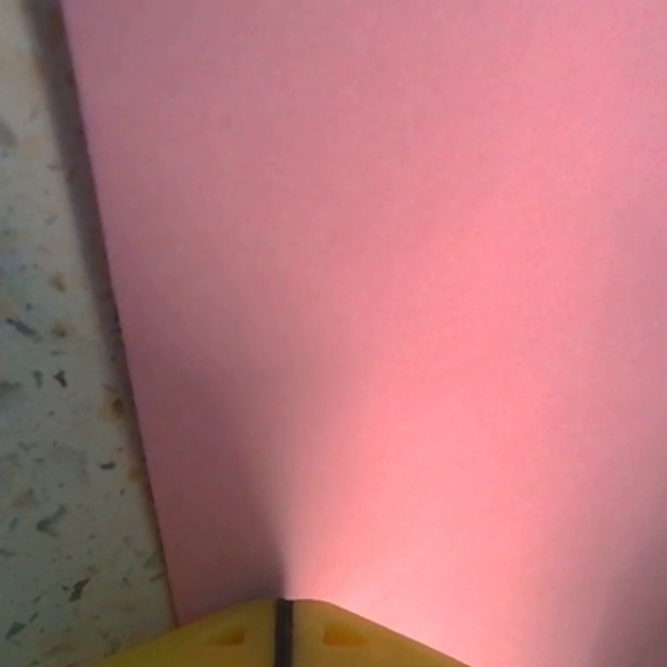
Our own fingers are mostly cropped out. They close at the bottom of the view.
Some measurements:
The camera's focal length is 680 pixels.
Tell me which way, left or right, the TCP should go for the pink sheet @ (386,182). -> Right.
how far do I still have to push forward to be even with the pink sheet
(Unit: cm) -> 0.9 centimeters.
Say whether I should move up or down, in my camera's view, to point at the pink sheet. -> Up.
